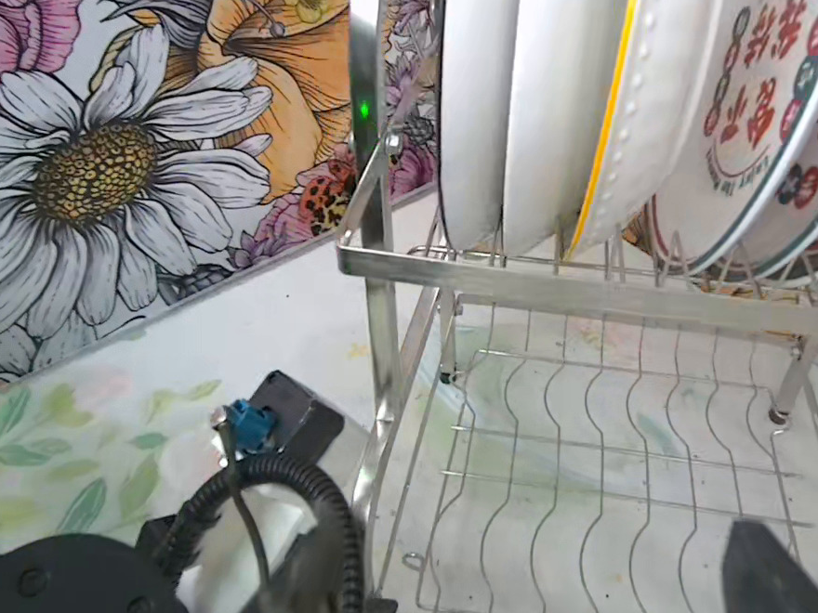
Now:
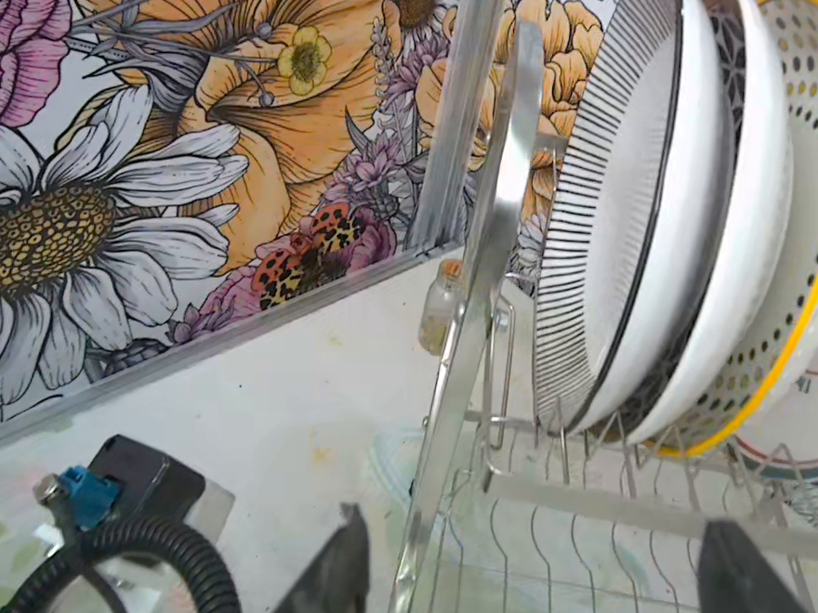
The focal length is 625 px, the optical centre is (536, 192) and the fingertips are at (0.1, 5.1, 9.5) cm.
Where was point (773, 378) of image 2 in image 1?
[598, 168]
